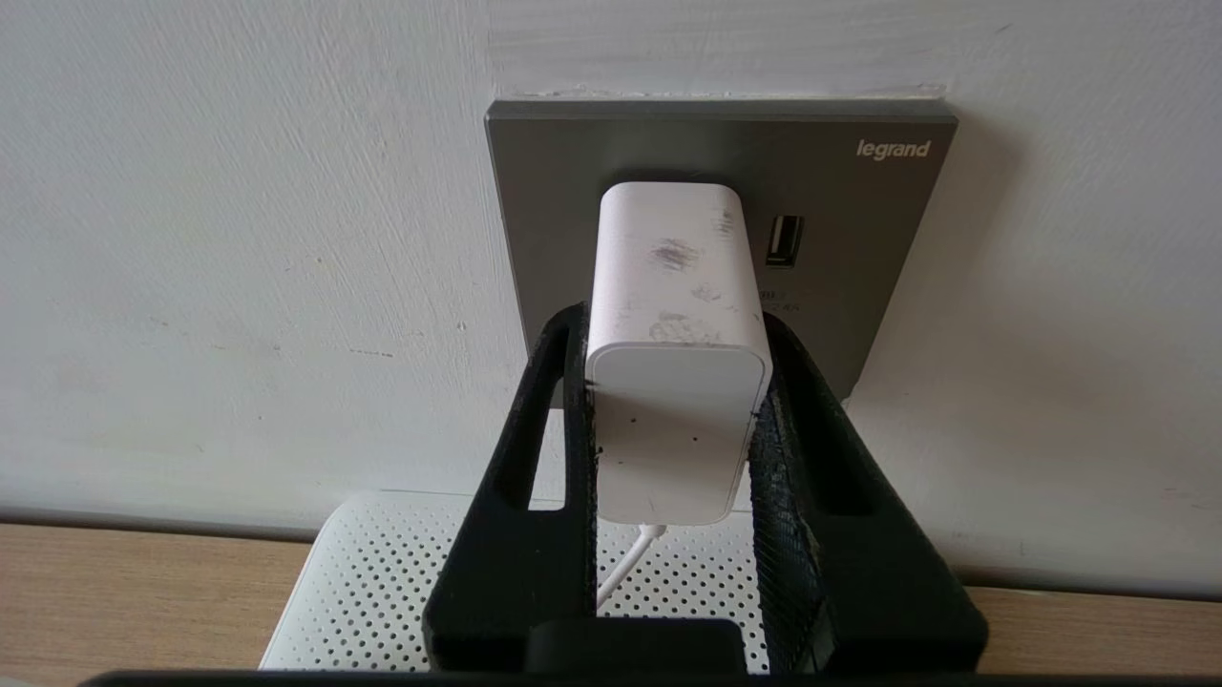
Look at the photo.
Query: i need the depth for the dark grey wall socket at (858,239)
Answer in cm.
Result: About 13.1 cm from the camera.
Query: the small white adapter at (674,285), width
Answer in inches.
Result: Around 1.1 in, I'd say.
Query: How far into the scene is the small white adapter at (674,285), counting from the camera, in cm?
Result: It's about 10.5 cm away.
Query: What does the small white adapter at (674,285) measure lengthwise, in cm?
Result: Around 7.1 cm long.
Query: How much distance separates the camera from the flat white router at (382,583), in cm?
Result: The depth is 22.6 cm.
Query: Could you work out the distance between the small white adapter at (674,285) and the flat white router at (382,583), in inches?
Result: Around 7.2 in, point to point.
